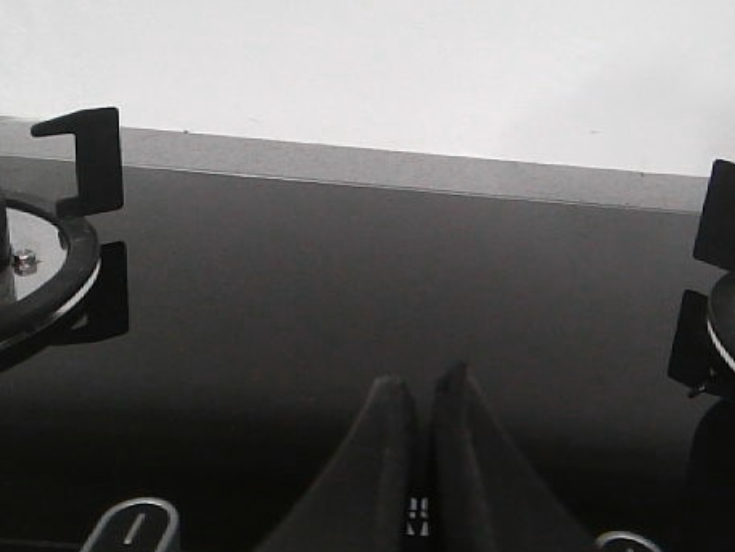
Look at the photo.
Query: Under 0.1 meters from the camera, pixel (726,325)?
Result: no
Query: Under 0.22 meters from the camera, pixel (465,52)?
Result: no
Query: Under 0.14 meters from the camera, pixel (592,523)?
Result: no
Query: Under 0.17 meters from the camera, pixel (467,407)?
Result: yes
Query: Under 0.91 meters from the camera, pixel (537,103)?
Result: yes
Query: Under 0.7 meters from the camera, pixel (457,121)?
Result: yes
